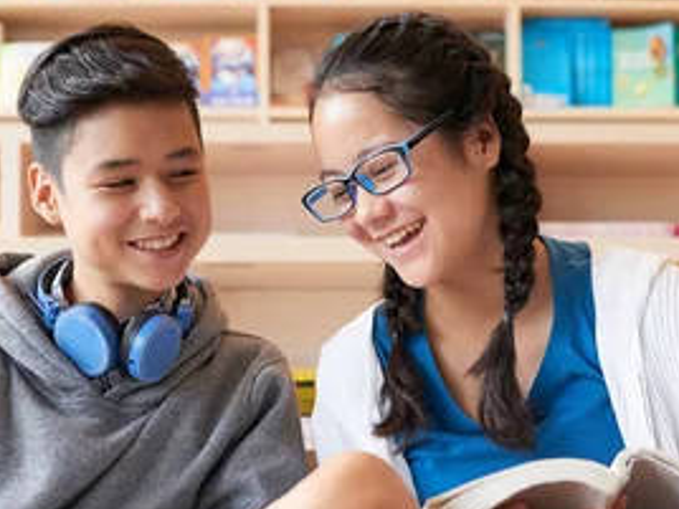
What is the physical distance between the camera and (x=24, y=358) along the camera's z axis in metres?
1.56

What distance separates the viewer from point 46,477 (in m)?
1.50

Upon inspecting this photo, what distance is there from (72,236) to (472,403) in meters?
0.43

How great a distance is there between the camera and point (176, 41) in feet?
13.7

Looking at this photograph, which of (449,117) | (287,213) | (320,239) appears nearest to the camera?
(449,117)

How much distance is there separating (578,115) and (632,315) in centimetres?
263

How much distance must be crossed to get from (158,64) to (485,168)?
0.34m

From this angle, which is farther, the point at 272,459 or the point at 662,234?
the point at 662,234

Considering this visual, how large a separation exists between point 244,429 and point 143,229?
220mm

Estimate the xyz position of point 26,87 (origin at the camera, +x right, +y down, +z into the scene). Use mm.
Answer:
(-318, -170, 1628)

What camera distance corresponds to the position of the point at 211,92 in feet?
13.3

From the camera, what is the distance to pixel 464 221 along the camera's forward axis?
1.51 m

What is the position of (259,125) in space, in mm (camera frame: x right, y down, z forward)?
(-187, -304, 3750)

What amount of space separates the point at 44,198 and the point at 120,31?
0.19 meters

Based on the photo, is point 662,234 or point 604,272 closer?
point 604,272

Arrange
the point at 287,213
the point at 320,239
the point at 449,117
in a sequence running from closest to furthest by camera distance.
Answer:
the point at 449,117 < the point at 320,239 < the point at 287,213

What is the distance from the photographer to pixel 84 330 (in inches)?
59.9

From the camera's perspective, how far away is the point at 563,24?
4066mm

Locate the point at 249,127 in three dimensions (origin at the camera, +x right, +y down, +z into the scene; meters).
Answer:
(-0.21, -0.30, 3.74)

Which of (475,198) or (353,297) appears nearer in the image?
(475,198)

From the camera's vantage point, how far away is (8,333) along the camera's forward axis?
1.58 meters

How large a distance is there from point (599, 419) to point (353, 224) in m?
0.29

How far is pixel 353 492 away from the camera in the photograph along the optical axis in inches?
46.1
